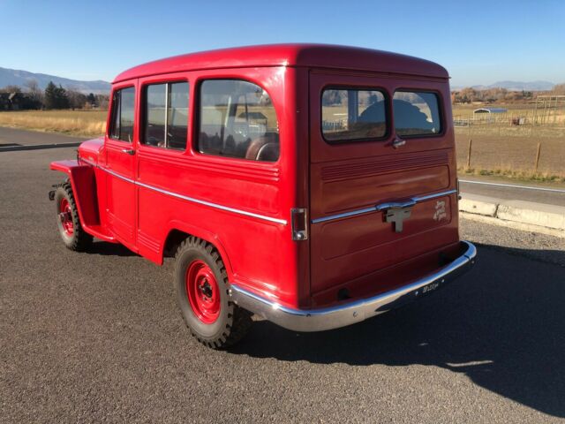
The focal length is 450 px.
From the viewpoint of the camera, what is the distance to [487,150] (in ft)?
73.0

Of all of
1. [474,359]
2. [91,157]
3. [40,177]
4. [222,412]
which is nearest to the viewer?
[222,412]

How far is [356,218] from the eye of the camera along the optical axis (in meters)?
3.00

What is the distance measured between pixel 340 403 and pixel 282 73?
79.6 inches

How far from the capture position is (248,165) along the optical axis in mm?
2867

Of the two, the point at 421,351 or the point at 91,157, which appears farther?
the point at 91,157

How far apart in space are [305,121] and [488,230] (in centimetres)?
464

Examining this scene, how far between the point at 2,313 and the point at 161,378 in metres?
1.91

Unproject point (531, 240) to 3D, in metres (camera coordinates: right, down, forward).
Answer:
(3.19, 0.37, 5.76)

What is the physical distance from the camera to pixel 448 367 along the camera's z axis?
313cm

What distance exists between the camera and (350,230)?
9.78ft

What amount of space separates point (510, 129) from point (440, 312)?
38.7 metres

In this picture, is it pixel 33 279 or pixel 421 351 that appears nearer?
pixel 421 351

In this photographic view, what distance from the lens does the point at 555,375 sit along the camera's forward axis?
300cm

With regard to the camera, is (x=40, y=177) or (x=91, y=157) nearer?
(x=91, y=157)

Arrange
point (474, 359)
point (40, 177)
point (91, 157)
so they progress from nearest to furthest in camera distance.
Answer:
point (474, 359) → point (91, 157) → point (40, 177)

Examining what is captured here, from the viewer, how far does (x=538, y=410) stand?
105 inches

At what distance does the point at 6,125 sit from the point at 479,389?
133 feet

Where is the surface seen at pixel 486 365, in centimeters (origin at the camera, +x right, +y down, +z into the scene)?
(143, 107, 315)

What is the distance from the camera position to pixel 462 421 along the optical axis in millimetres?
2572

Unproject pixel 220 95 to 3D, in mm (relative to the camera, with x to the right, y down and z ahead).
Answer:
(-435, -811, 3143)

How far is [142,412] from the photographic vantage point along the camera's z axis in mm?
2654

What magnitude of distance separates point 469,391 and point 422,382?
29 cm
